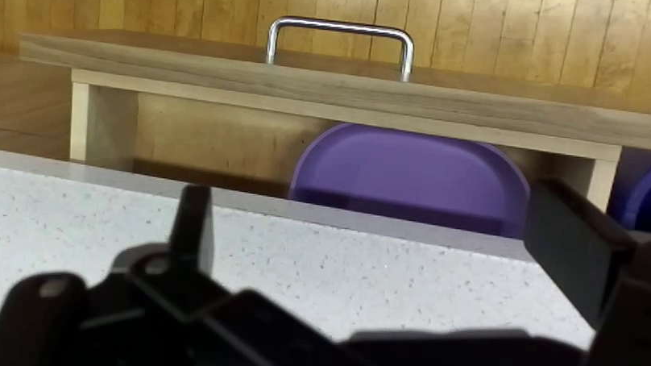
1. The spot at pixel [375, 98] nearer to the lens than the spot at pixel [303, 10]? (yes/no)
yes
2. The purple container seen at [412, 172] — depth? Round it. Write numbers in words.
forty-eight centimetres
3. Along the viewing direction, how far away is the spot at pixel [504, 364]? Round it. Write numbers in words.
ten centimetres
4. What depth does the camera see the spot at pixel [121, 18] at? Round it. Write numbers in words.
one hundred twenty-seven centimetres
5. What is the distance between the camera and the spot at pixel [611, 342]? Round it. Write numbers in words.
nine centimetres
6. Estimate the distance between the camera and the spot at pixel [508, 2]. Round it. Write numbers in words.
one hundred eighteen centimetres
